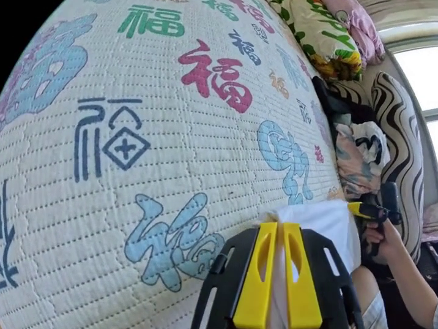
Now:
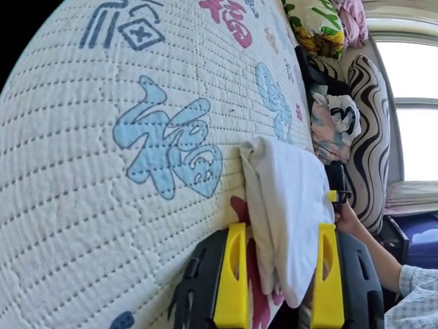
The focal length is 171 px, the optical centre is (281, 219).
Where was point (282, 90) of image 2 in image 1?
[295, 139]
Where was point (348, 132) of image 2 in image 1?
[376, 162]
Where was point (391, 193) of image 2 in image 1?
[430, 216]
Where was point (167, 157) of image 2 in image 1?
[171, 259]
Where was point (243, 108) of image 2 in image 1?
[245, 184]
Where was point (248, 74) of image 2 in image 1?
[248, 143]
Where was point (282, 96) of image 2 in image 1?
[295, 145]
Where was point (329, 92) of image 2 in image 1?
[353, 120]
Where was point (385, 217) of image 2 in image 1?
[423, 245]
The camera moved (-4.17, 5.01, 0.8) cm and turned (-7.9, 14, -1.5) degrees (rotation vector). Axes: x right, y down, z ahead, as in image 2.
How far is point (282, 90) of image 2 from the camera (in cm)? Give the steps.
Match in image 1: (295, 139)
Lens distortion: too large to triangulate
Estimated depth ≈ 27.2 cm
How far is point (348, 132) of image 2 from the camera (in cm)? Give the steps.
Match in image 1: (376, 162)
Lens distortion: too large to triangulate
Estimated depth ≈ 55.0 cm
